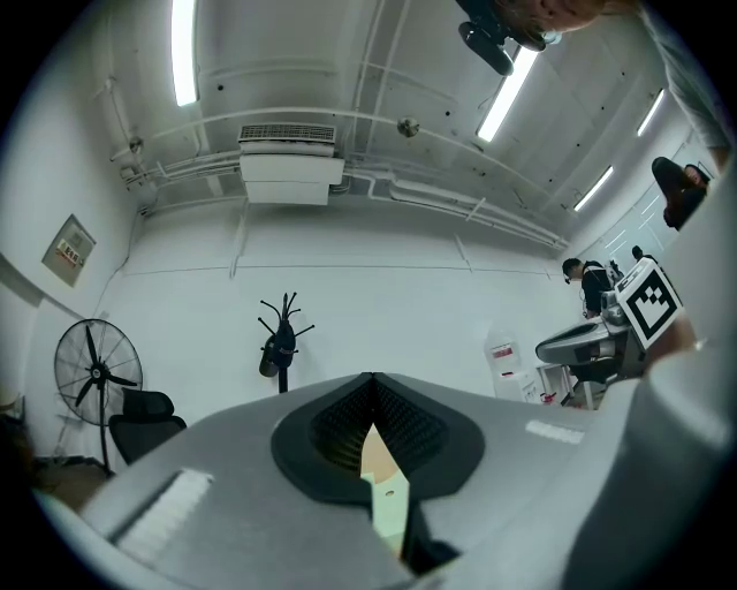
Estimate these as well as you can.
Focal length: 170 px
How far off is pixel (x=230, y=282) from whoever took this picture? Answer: About 123.1cm.
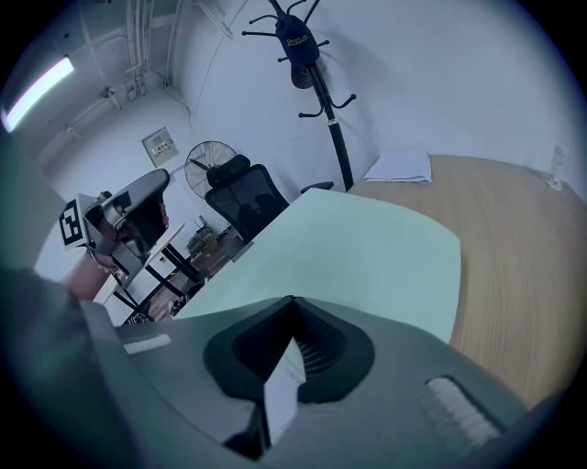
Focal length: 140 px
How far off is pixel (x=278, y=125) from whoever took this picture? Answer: About 87.7cm.
